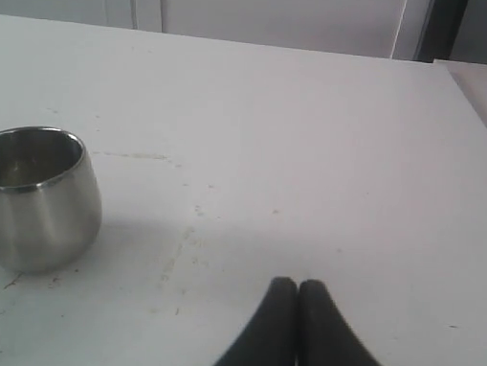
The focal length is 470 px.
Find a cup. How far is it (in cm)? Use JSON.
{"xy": [41, 199], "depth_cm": 28.7}
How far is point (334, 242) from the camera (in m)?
0.40
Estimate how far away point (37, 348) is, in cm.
28.6
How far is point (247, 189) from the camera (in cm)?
44.0
